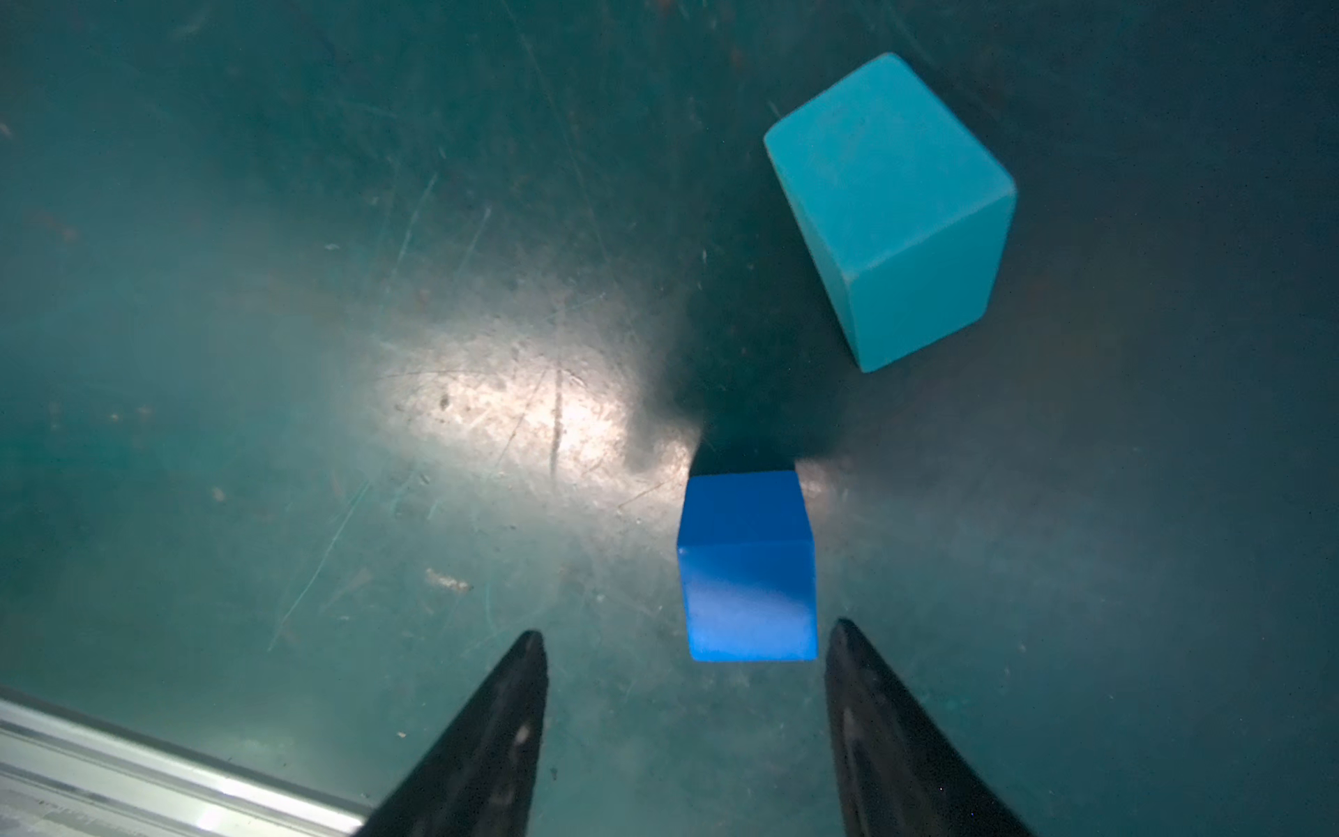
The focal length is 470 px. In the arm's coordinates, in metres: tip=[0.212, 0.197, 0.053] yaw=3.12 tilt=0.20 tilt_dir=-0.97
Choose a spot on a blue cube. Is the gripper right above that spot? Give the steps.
Blue cube: at (750, 566)
Spot straight below the gripper: (675, 604)
Gap right in the image ~ 0.017 m
Gap up in the image ~ 0.010 m
Image right, in the arm's axes = (cos(yaw), sin(yaw)) = (cos(3.12), sin(3.12)) = (-1.000, 0.022)
Image up, in the arm's axes = (-sin(yaw), cos(yaw)) = (-0.022, -1.000)
Move = gap right * image right + gap up * image up = 0.017 * (-1.000, 0.022) + 0.010 * (-0.022, -1.000) = (-0.017, -0.010) m
Target = tip + move = (0.212, 0.197) + (-0.017, -0.010) = (0.195, 0.187) m
Distance to move = sqrt((-0.017)**2 + (-0.010)**2) = 0.01972 m
Lined up (within 0.02 m)? 0.01972 < 0.02, so yes
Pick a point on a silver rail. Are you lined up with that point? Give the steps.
Silver rail: at (145, 761)
Spot straight below the gripper: (675, 604)
Gap right in the image ~ -0.227 m
Gap up in the image ~ -0.126 m
Image right, in the arm's axes = (cos(yaw), sin(yaw)) = (cos(3.12), sin(3.12)) = (-1.000, 0.022)
Image up, in the arm's axes = (-sin(yaw), cos(yaw)) = (-0.022, -1.000)
Move = gap right * image right + gap up * image up = -0.227 * (-1.000, 0.022) + (-0.126) * (-0.022, -1.000) = (0.230, 0.121) m
Target = tip + move = (0.212, 0.197) + (0.230, 0.121) = (0.442, 0.318) m
Distance to move = sqrt(0.230**2 + 0.121**2) = 0.260 m
Lined up (within 0.02 m)? 0.260 >= 0.02, so no
